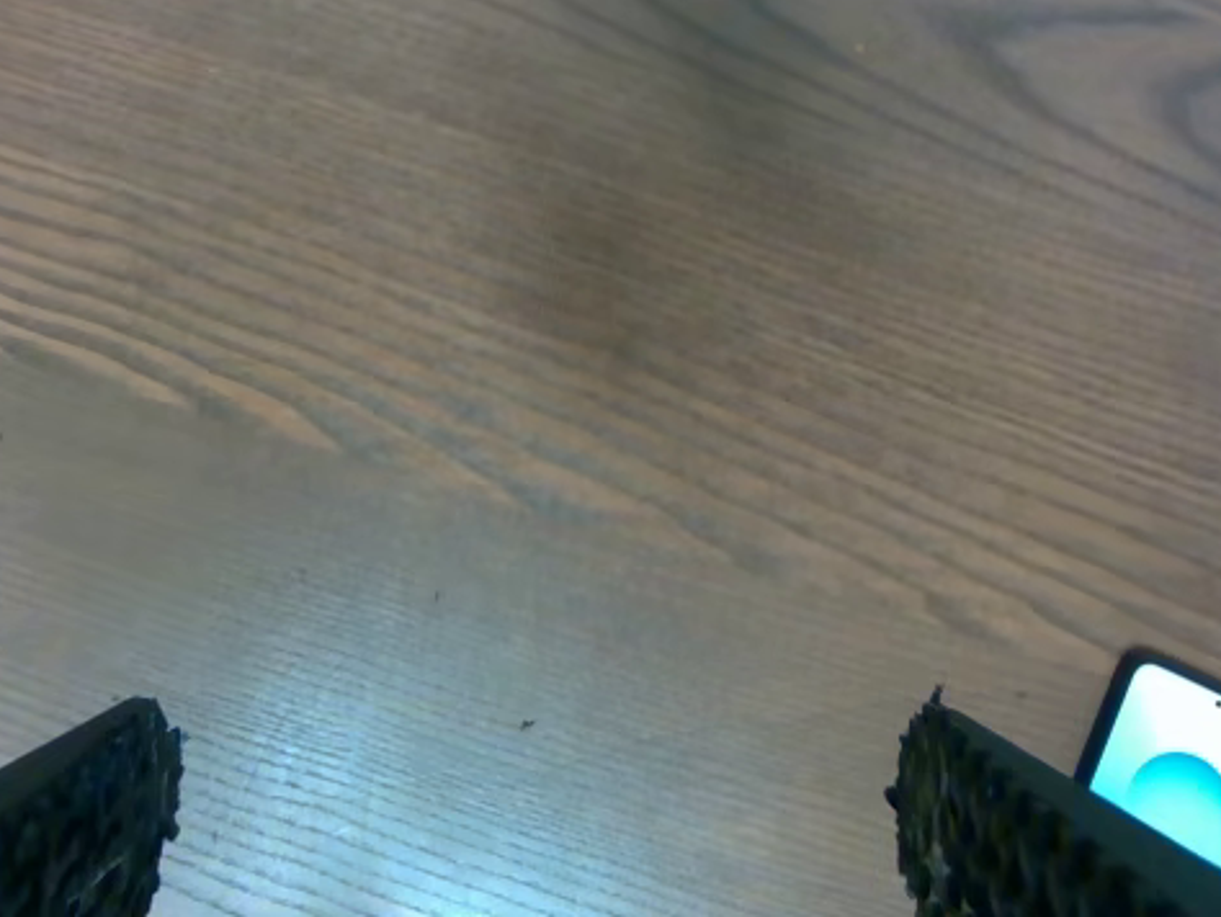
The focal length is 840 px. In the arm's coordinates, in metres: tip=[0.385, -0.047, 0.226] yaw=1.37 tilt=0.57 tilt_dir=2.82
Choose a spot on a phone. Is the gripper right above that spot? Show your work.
Phone: pixel (1193, 776)
Where the gripper would land: (497, 604)
Gap right in the picture ~ 0.272 m
Gap up in the picture ~ -0.066 m
Picture right, in the arm's axes = (cos(yaw), sin(yaw)) = (cos(1.37), sin(1.37)) = (0.199, 0.980)
Picture up, in the arm's axes = (-sin(yaw), cos(yaw)) = (-0.980, 0.199)
Move = gap right * picture right + gap up * picture up = 0.272 * (0.199, 0.980) + (-0.066) * (-0.980, 0.199) = (0.119, 0.253) m
New position = tip + move = (0.385, -0.047) + (0.119, 0.253) = (0.504, 0.206) m
Length of the move = sqrt(0.119**2 + 0.253**2) = 0.280 m
Lined up (within 0.02 m)? 0.280 >= 0.02, so no
